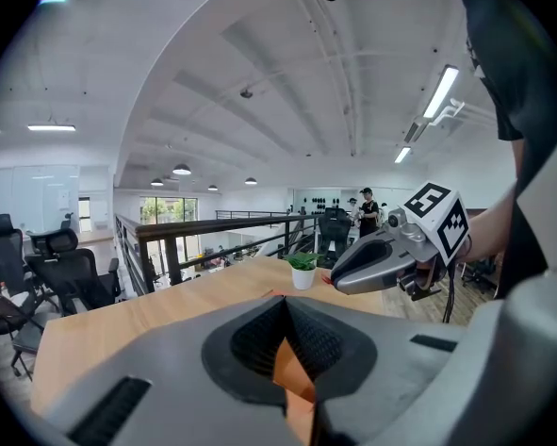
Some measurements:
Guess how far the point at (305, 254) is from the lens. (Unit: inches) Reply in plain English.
Looking through the camera, the point at (305, 254) is about 25.8in away.

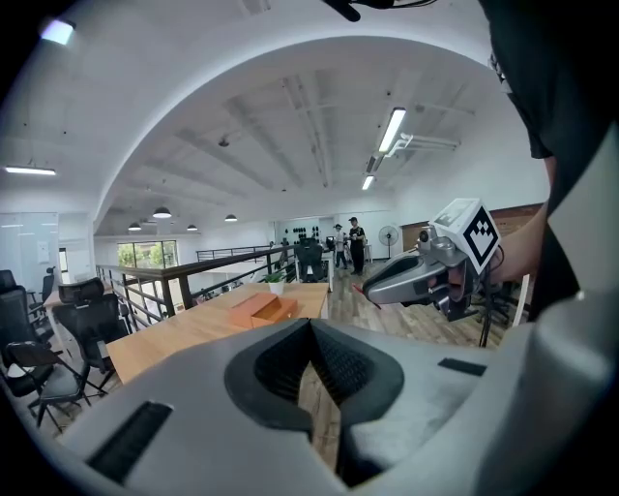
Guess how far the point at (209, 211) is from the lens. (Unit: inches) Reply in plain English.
Looking through the camera, the point at (209, 211) is about 244.3in away.

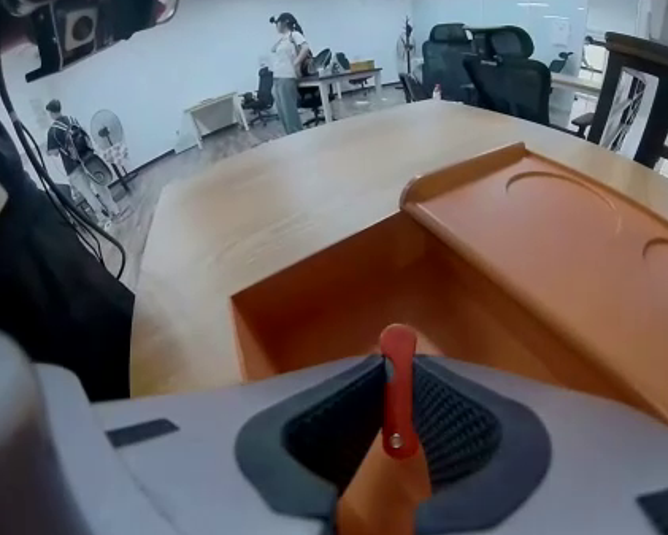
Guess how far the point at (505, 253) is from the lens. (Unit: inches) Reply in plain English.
Looking through the camera, the point at (505, 253) is about 4.3in away.

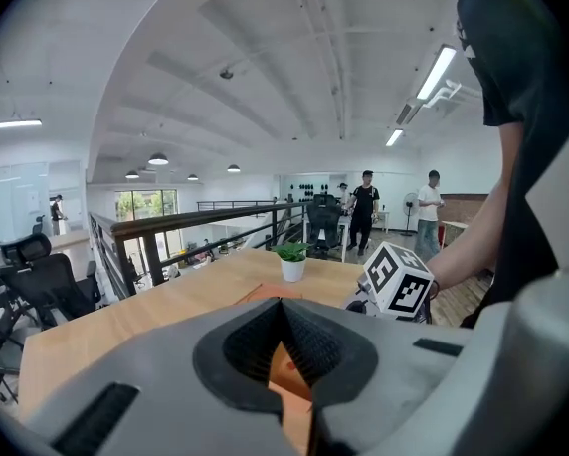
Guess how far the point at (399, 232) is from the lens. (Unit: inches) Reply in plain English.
Looking through the camera, the point at (399, 232) is about 185.8in away.

